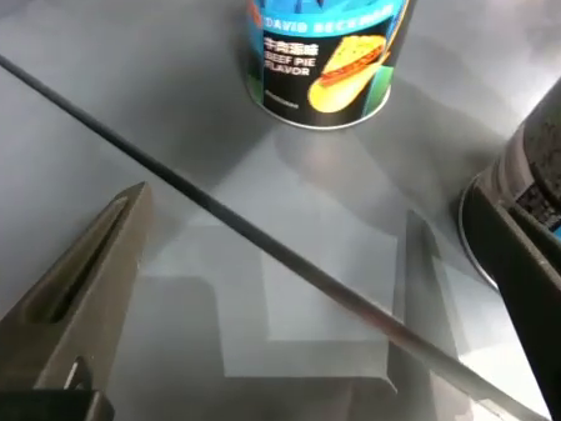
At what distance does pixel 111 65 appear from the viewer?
0.202m

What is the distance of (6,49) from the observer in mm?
204

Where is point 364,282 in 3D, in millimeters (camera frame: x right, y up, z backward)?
(30, -26, -148)

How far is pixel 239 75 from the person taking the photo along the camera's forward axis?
0.202 m

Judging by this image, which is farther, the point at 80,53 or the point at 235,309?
the point at 80,53

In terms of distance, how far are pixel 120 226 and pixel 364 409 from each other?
90 mm

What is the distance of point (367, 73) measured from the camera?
0.538 feet

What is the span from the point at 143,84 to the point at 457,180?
0.486 ft

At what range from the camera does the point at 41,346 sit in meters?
0.072

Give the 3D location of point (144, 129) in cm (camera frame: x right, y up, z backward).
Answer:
(-6.0, 3.5, -18.2)

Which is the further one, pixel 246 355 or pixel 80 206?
pixel 80 206

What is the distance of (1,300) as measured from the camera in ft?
0.457

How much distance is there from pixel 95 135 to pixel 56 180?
0.026m

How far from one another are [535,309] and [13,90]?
22.0cm

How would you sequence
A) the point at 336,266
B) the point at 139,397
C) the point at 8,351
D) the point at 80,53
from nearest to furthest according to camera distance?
the point at 8,351
the point at 139,397
the point at 336,266
the point at 80,53

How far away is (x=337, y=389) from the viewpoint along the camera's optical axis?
5.10 inches

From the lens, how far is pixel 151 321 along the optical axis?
13.7cm

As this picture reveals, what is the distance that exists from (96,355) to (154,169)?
0.100 m

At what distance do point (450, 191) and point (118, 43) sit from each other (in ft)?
0.571

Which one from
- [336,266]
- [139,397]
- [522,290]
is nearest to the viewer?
[522,290]

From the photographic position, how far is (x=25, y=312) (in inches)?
3.08

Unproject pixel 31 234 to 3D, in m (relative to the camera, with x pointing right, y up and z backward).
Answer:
(-0.092, -0.009, -0.153)

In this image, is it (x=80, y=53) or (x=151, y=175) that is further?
(x=80, y=53)
